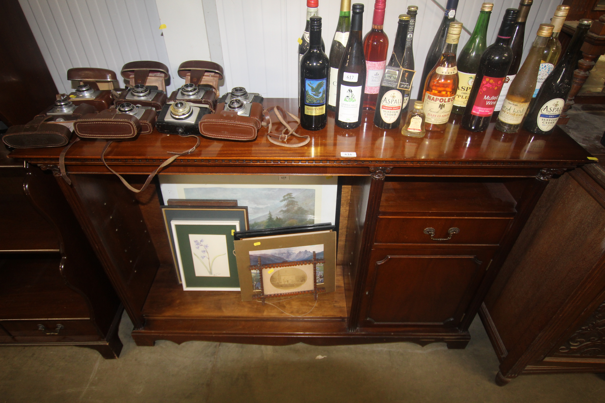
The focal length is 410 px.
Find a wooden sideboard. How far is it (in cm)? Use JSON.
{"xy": [371, 230], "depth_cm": 102.8}
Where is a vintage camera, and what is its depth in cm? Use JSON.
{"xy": [180, 118], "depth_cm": 94.2}
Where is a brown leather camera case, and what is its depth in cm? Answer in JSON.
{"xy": [232, 124], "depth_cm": 91.4}
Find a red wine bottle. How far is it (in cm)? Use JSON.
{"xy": [490, 77], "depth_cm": 91.2}
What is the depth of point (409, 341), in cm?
131.8
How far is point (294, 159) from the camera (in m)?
0.890
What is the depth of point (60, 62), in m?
1.134
